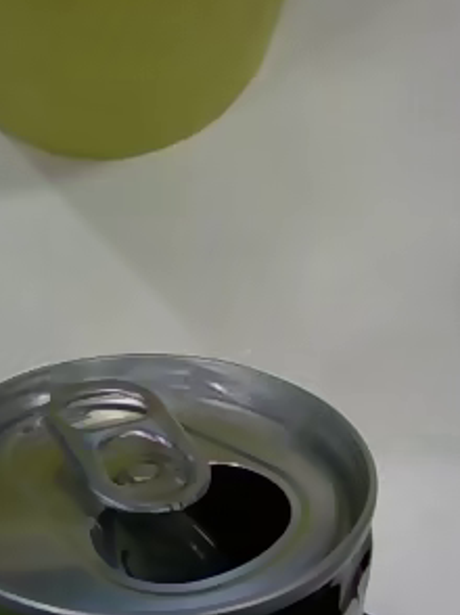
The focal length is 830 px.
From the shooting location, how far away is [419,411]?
1.164 ft

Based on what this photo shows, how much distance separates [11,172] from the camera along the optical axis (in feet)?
1.204

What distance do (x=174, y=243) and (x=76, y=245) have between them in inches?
1.71

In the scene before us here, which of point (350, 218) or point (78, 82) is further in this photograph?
point (350, 218)

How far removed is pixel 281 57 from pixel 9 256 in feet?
0.506

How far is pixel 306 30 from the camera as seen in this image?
0.392 meters

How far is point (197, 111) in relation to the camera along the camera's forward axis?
0.351 m

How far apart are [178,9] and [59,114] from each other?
0.087 m

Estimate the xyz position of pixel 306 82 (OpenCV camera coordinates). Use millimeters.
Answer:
(34, -102, 386)

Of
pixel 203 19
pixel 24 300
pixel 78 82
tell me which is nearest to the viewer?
pixel 203 19

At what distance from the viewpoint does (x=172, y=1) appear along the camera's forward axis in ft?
0.820

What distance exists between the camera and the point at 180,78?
0.308 meters

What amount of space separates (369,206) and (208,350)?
0.097 metres

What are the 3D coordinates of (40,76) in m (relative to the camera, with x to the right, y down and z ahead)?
(-0.067, -0.082, 0.291)

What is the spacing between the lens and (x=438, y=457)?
0.351 m

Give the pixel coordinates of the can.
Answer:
[151,601]

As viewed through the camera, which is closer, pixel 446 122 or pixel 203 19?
pixel 203 19

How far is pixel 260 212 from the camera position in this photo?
1.215ft
